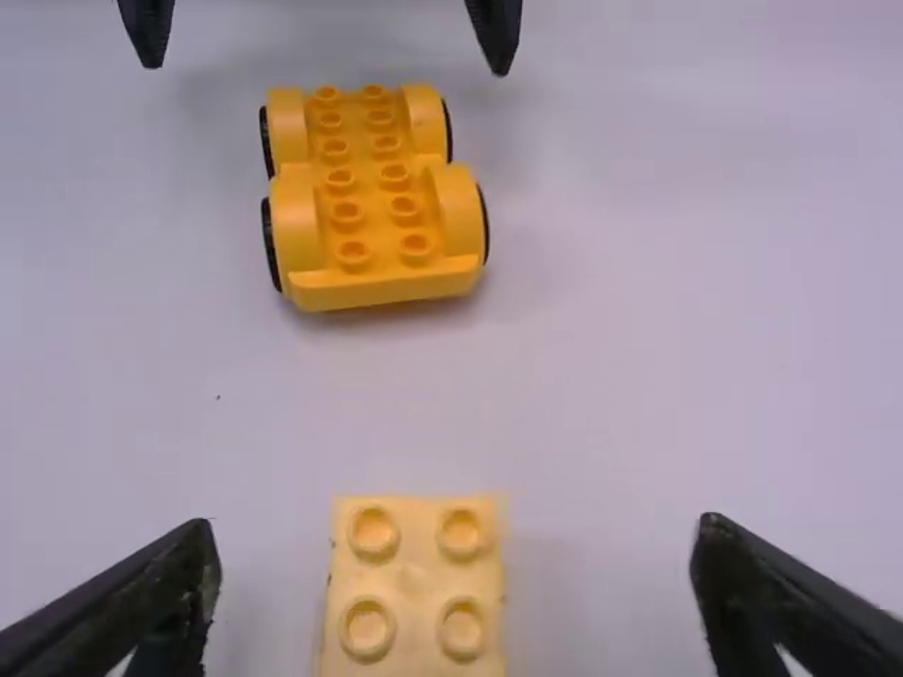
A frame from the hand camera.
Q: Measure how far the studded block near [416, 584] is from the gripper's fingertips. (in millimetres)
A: 10 mm.
